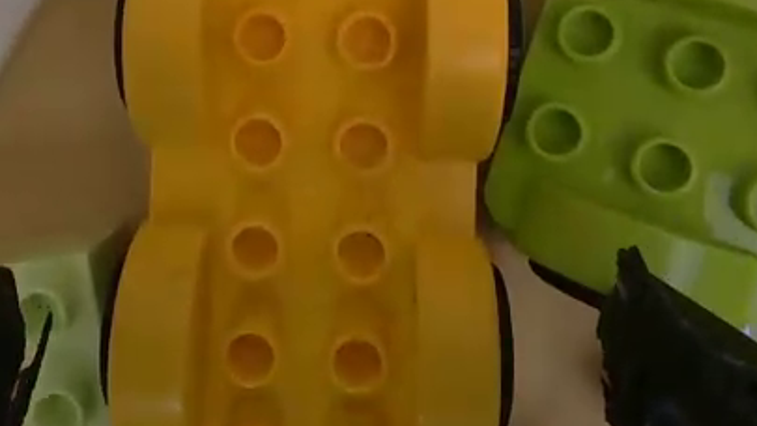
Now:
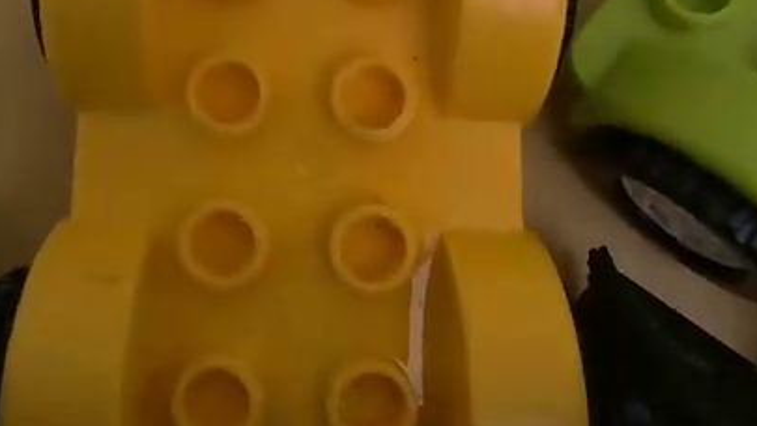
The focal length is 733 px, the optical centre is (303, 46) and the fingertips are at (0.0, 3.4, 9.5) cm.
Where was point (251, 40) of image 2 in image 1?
[274, 102]
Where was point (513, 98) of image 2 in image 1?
[468, 143]
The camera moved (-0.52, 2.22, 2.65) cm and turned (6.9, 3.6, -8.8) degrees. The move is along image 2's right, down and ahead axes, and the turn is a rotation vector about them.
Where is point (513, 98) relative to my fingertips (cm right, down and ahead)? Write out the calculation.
In image 1: (468, 143)
Lens distortion: small
Corrected for the turn = (468, 143) rotated by (-6.9, -3.6, 8.8) degrees = (400, 254)
Shift in y = 254 - 98 = 156 px
Pixels from centre = 254 - 46 = 208 px
Depth = (focal length · move down - pixels from centre · move ahead) / shift = (733 · 2.22 - 208 · 2.65) / 156 = (1627.26 - 551.2) / 156 = 1076.06 / 156 = 6.9 cm
Right of the camera = (x - centre x) · depth / focal length = (513 - 303) · 6.9 / 733 = 2.0 cm
Down from the camera = (y - centre y) · depth / focal length = (98 - 46) · 6.9 / 733 = 0.5 cm
From the fingertips = (right, down, depth) - fingertips = (2.0, 0.5, 6.9) - (0.0, 3.4, 9.5) = (2.0, -2.9, -2.6) cm
Is that point where the fingertips would close? no
